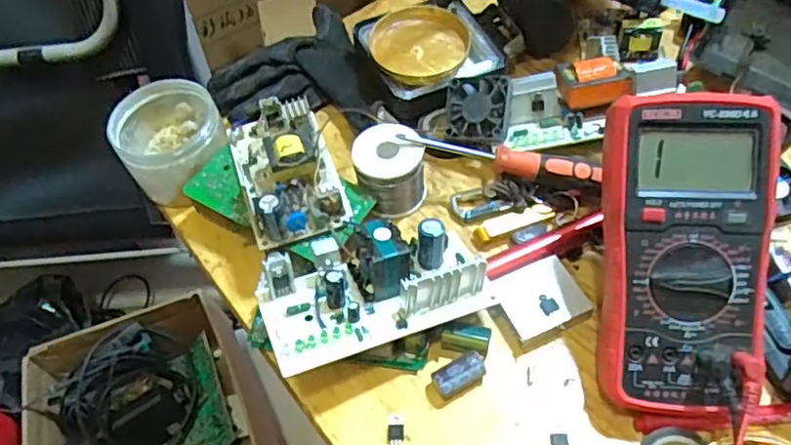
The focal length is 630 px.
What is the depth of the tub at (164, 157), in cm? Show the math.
Endpoints: (116, 104), (190, 203)
True size ≈ 10.0 cm
Size in pixels = √((190 - 116)² + (203 - 104)²) = 124 px
Depth = focal length · true size / size in pixels = 630 · 10.0 / 124 = 50.8 cm
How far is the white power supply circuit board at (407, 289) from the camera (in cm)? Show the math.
Endpoints: (267, 334), (484, 260)
True size ≈ 14.8 cm
Size in pixels = √((484 - 267)² + (334 - 260)²) = 229 px
Depth = focal length · true size / size in pixels = 630 · 14.8 / 229 = 40.7 cm
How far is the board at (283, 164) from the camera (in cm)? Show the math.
Endpoints: (262, 99), (308, 238)
True size ≈ 10.8 cm
Size in pixels = √((308 - 262)² + (238 - 99)²) = 146 px
Depth = focal length · true size / size in pixels = 630 · 10.8 / 146 = 46.6 cm
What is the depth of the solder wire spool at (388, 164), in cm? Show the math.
Endpoints: (388, 123), (388, 217)
True size ≈ 7.3 cm
Size in pixels = 217 - 123 = 94 px
Depth = focal length · true size / size in pixels = 630 · 7.3 / 94 = 48.9 cm
